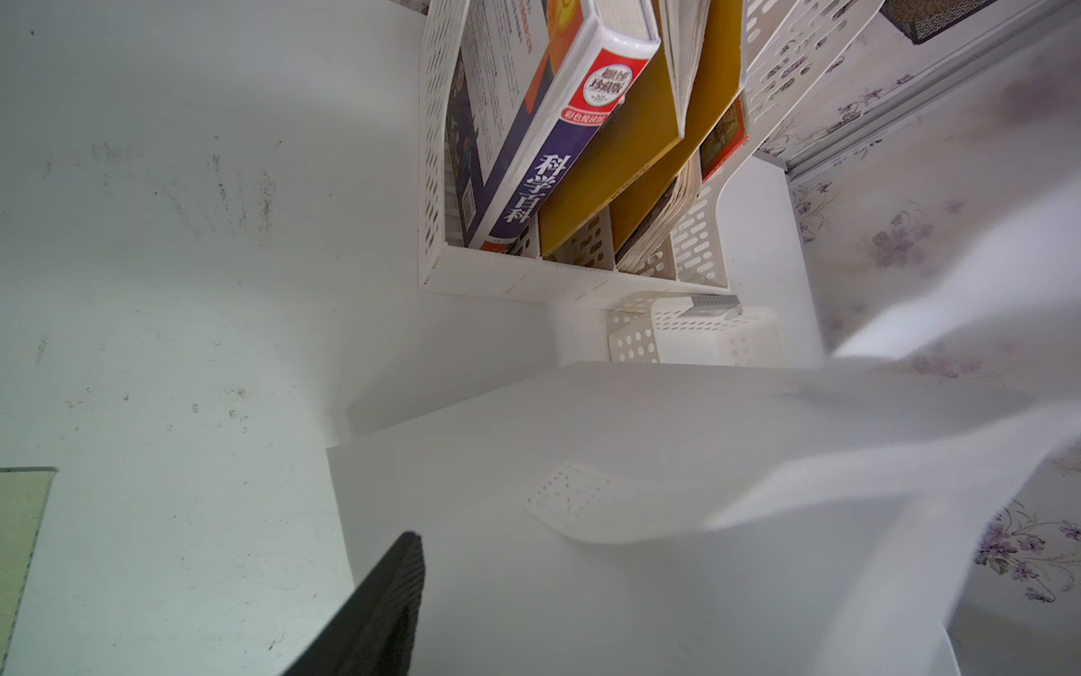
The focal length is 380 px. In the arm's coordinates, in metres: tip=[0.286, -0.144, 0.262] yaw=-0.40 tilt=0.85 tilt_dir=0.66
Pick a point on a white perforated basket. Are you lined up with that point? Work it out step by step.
White perforated basket: pixel (684, 343)
Where the gripper would land if lowered vertically: (384, 472)
Gap right in the image ≈ 0.354 m
Gap up in the image ≈ 0.133 m
Image right, in the arm's axes = (cos(yaw), sin(yaw)) = (cos(-0.40), sin(-0.40)) = (0.921, -0.389)
Image up, in the arm's axes = (-sin(yaw), cos(yaw)) = (0.389, 0.921)
Move = gap right × image right + gap up × image up = 0.354 × (0.921, -0.389) + 0.133 × (0.389, 0.921) = (0.378, -0.015) m
New position = tip + move = (0.286, -0.144) + (0.378, -0.015) = (0.664, -0.159) m
Distance to move = √(0.378² + (-0.015)²) = 0.378 m
Lined up (within 0.02 m)? 0.378 ≥ 0.02, so no
